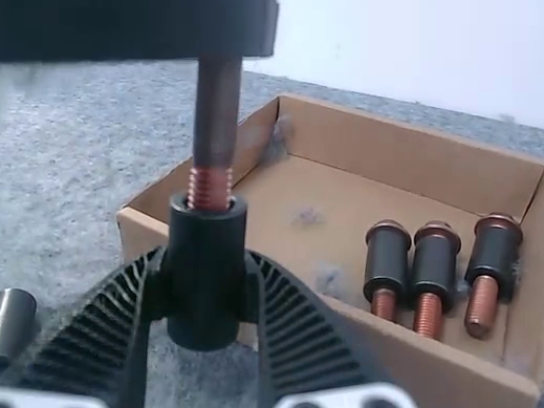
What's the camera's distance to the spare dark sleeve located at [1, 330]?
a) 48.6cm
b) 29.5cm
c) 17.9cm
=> c
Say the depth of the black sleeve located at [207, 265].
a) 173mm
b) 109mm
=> b
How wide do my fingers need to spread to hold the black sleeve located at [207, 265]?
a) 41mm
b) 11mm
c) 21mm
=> c
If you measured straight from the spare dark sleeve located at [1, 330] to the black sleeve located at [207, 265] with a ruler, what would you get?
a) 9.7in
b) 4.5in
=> b
